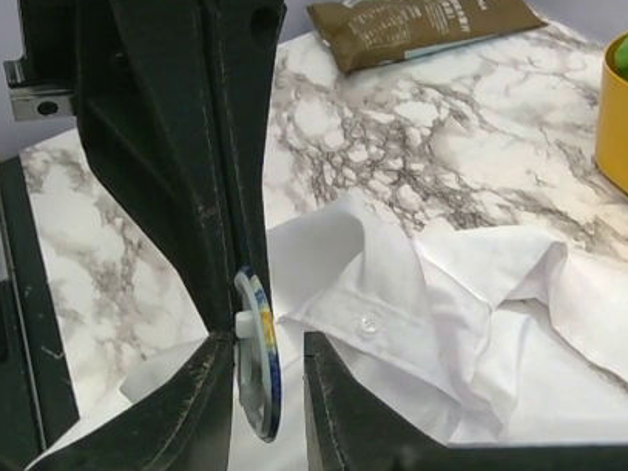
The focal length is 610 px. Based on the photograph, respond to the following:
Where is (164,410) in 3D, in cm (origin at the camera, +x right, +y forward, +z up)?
(-2.3, 9.3, -2.7)

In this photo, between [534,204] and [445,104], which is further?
[445,104]

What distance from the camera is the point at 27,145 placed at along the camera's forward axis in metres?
0.846

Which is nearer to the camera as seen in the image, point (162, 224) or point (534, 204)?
point (162, 224)

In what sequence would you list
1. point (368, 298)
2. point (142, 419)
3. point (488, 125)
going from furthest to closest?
point (488, 125) → point (368, 298) → point (142, 419)

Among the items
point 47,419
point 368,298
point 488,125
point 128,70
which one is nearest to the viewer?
point 128,70

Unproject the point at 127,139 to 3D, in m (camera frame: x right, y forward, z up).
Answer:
(-0.051, 0.167, 0.026)

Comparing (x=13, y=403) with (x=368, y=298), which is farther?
(x=13, y=403)

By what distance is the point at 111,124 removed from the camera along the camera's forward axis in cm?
16.8

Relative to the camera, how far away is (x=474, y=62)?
30.57 inches

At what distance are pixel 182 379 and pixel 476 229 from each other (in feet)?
1.507

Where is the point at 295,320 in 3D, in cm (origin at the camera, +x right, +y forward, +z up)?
(-1.1, 34.2, -4.8)

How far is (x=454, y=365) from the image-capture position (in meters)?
0.377

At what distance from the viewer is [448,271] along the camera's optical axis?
528mm

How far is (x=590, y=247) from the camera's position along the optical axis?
543 millimetres

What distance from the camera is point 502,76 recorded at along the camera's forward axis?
0.745m

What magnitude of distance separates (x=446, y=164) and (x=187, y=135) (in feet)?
1.755

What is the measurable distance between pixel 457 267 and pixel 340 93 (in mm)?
337

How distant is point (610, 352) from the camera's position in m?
0.460

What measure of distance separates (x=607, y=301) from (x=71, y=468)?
0.493 metres

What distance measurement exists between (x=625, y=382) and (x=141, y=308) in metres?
0.417

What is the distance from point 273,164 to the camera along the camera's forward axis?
0.696 metres

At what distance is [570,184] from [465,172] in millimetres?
102
